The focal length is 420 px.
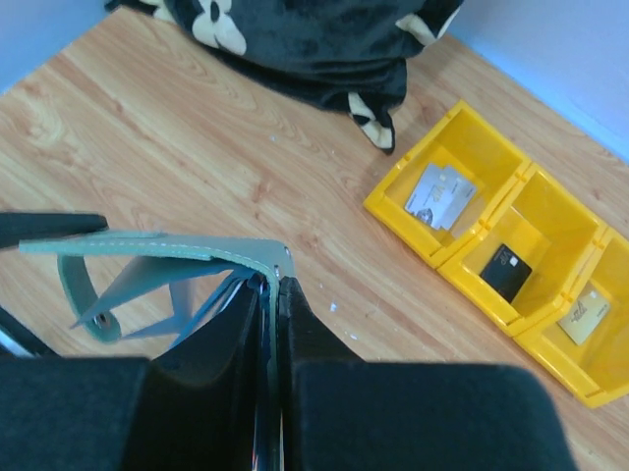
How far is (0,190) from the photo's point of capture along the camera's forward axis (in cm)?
45.6

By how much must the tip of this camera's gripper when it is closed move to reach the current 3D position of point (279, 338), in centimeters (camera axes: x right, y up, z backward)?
(0.6, -0.5, 5.3)

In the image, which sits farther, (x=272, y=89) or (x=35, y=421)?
(x=272, y=89)

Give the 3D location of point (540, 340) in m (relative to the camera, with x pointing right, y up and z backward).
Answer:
(0.260, -0.122, -0.502)

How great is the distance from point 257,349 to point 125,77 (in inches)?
21.54

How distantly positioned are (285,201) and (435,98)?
0.290 meters

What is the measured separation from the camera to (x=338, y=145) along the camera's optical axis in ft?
1.881

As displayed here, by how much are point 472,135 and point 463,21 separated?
23.7 centimetres

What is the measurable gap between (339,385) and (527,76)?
77.3 centimetres

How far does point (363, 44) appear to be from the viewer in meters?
0.489

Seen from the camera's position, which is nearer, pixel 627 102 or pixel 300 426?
pixel 300 426

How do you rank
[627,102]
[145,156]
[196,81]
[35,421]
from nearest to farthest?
[35,421], [145,156], [196,81], [627,102]

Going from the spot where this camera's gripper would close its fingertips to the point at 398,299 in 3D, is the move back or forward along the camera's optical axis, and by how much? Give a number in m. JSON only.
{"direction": "forward", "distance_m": 0.377}

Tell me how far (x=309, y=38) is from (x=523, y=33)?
0.364 m

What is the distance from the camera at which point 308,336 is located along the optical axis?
3.58 inches

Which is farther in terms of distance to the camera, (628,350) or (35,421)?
(628,350)

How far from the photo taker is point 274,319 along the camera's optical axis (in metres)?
0.109

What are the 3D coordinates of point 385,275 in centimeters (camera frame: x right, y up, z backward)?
(8.8, -4.9, -53.2)

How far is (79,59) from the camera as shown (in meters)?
0.526

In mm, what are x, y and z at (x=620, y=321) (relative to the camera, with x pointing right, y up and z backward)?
(390, -110, -558)

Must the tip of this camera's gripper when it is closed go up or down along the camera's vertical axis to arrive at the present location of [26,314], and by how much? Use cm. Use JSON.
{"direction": "down", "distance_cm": 6.5}

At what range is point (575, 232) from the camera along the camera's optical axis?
0.555m

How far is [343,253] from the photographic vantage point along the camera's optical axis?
0.528 m

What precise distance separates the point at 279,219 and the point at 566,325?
395mm

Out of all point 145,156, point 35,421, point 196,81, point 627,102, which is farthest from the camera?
point 627,102

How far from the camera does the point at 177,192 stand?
19.80 inches

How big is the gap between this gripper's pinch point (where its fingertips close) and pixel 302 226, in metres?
0.379
